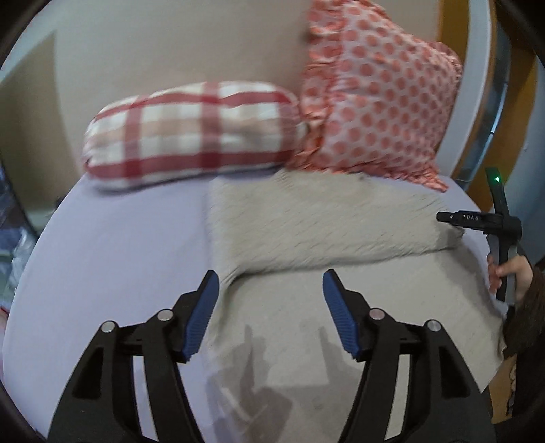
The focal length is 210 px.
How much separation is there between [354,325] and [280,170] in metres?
0.331

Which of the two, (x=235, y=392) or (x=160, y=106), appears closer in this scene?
(x=235, y=392)

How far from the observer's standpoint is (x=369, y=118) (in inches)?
13.33

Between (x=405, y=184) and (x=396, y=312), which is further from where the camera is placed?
(x=405, y=184)

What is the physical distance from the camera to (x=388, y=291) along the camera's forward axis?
0.215m

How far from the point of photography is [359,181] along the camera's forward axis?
1.273 ft

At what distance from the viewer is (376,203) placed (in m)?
0.345

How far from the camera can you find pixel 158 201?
0.943 ft

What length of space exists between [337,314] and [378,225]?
9.61 inches

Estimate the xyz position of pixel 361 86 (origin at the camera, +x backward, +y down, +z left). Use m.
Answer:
(-0.305, -0.257, -0.168)

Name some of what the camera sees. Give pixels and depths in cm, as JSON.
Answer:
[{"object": "lilac bed sheet", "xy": [112, 259], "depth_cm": 20.1}, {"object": "red checked pillow", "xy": [191, 133], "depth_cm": 28.3}, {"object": "cream knitted sweater", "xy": [307, 239], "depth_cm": 24.9}, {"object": "pink polka-dot pillow", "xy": [378, 102], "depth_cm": 32.2}]

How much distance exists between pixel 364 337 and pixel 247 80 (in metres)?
0.468

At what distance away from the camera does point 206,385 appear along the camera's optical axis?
13.3 cm

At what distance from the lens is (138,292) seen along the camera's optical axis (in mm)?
183

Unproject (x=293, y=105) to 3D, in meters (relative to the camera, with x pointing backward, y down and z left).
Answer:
(-0.322, -0.206, -0.036)

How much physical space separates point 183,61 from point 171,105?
15.4cm

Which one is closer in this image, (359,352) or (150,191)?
(359,352)

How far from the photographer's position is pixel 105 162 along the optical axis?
9.79 inches
